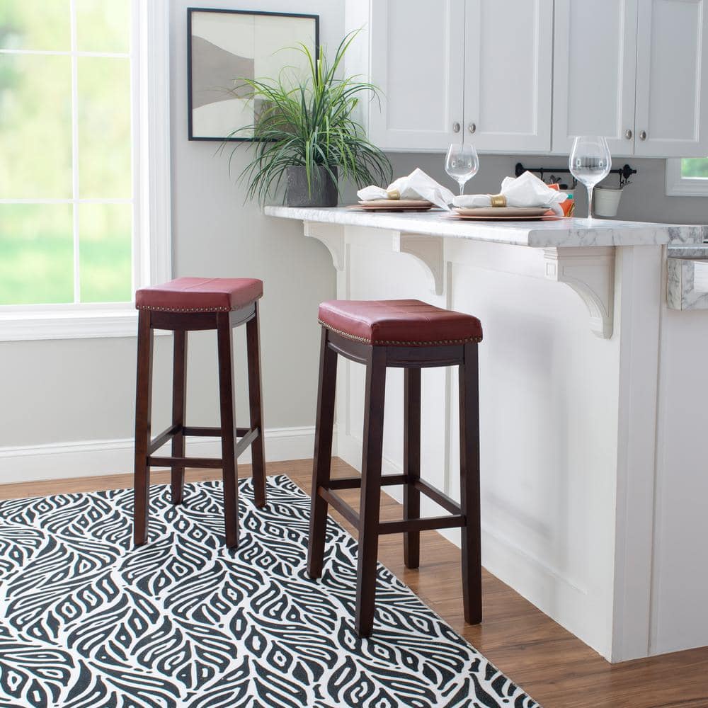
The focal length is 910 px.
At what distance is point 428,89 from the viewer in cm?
351

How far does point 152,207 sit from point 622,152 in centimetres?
196

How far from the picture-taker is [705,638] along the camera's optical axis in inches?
89.3

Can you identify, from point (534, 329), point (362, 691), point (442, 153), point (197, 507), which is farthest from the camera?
point (442, 153)

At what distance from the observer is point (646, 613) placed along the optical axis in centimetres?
220

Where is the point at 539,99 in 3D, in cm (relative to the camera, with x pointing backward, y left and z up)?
(-364, -75, 102)

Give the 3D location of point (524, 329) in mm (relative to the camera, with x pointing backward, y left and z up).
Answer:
(-2512, -474, 68)

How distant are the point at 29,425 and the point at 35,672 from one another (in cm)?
168

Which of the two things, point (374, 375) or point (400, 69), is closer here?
point (374, 375)

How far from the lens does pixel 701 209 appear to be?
14.3ft

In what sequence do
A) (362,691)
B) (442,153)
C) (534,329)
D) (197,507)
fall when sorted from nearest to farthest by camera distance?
(362,691) < (534,329) < (197,507) < (442,153)

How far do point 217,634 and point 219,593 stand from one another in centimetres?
25

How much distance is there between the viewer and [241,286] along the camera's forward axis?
118 inches

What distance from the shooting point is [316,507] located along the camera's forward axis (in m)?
2.62

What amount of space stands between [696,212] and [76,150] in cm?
285

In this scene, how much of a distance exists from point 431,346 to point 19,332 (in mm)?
2006

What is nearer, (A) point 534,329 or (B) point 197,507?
(A) point 534,329

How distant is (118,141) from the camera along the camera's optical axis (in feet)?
12.3

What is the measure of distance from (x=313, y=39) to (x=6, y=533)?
7.35 feet

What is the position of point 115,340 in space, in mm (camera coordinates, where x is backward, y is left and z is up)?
(-3691, 970, 56)

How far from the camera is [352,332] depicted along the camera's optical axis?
7.55ft

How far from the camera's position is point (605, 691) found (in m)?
2.04

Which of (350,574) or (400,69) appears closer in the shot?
(350,574)
